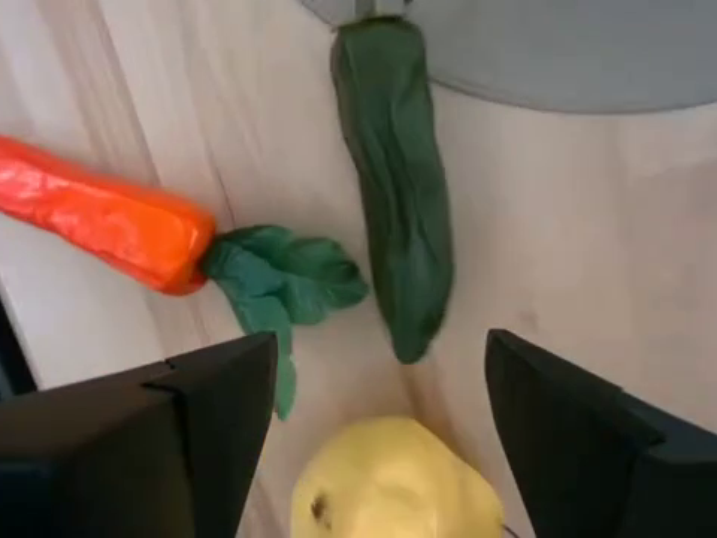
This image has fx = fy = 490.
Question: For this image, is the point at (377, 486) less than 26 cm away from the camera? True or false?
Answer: true

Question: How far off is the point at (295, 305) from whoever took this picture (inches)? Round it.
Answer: roughly 8 in

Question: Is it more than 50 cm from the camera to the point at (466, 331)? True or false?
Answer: false

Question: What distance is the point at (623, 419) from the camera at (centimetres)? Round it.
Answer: roughly 7 cm

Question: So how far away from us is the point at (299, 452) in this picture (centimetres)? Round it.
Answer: roughly 24 cm

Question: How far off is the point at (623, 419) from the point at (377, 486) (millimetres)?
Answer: roughly 137 mm

